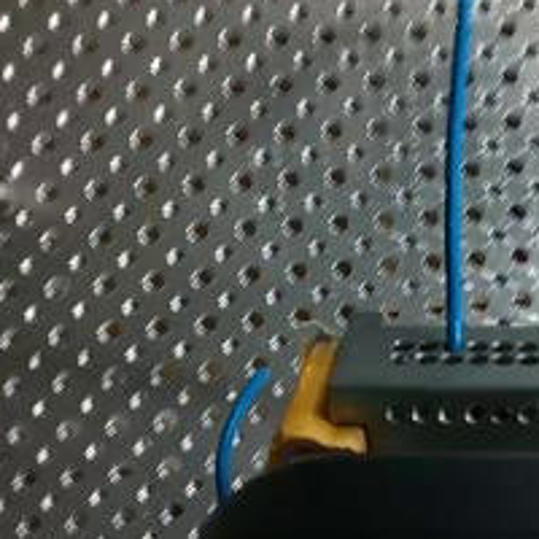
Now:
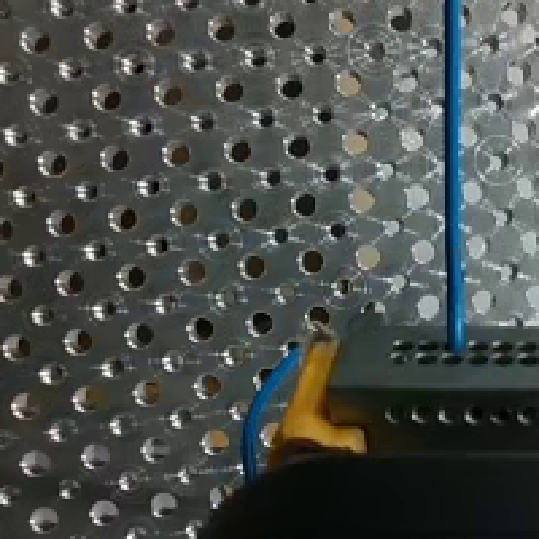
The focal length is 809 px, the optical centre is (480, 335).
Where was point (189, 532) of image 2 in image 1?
hidden
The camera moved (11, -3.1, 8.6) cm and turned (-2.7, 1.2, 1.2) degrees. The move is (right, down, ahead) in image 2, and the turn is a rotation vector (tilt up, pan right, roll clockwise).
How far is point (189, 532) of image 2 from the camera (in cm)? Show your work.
In image 1: hidden, so can't triangulate
Depth ≈ 30.3 cm
